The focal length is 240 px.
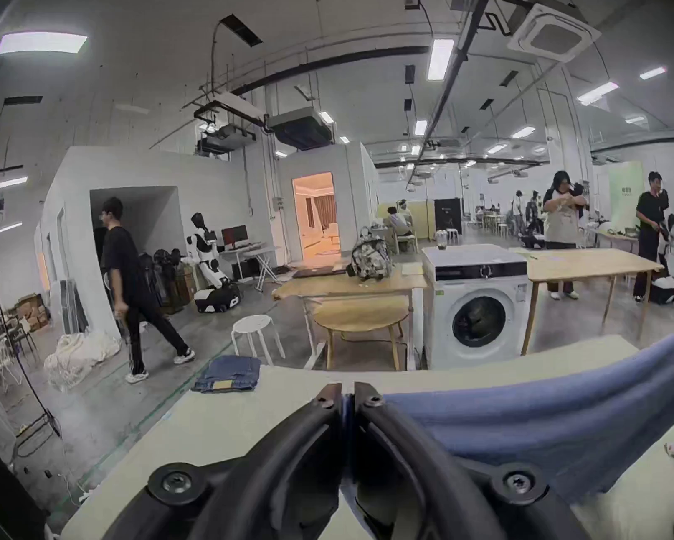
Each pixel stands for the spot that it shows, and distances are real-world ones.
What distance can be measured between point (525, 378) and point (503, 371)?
3.58 inches

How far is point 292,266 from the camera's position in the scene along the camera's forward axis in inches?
241.61

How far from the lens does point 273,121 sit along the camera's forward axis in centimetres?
446.0

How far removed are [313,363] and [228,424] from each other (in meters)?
1.22

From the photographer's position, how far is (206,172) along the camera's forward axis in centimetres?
468.2

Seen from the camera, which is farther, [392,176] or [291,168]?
[392,176]

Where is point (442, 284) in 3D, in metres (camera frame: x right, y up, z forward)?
(0.578, -0.076, 1.215)

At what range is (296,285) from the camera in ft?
5.39

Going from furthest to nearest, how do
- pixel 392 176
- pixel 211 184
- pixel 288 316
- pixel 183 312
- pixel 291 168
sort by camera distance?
pixel 392 176 → pixel 291 168 → pixel 211 184 → pixel 183 312 → pixel 288 316

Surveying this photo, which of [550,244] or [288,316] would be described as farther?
[550,244]

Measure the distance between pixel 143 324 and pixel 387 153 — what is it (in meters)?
8.80

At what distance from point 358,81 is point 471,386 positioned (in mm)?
7560

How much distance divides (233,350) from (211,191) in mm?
4103

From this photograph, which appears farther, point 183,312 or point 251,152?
point 251,152

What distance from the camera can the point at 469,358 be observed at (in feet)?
4.16

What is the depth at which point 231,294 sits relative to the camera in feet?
11.18

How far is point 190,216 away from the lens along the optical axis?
4.25 m

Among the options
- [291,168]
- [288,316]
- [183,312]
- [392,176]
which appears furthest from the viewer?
[392,176]

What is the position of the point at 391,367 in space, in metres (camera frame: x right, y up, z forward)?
(0.411, -0.744, 1.681)

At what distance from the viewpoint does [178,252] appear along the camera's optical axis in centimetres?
363.4

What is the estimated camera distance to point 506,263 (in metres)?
1.10

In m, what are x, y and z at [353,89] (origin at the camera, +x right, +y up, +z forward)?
(0.462, 5.481, 5.905)

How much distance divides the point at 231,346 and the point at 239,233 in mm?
3503
